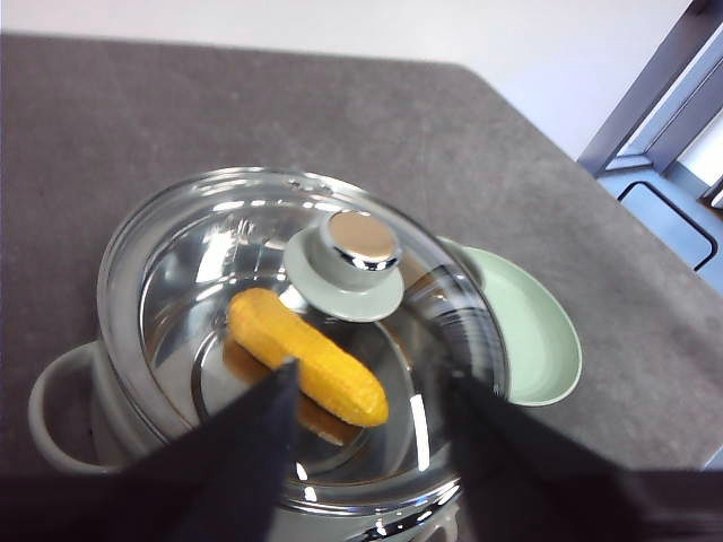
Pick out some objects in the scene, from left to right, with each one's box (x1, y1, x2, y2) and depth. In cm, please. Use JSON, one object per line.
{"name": "silver metal pot lid", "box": [97, 167, 508, 514], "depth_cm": 26.1}
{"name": "light green plate", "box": [463, 246, 582, 406], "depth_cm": 55.9}

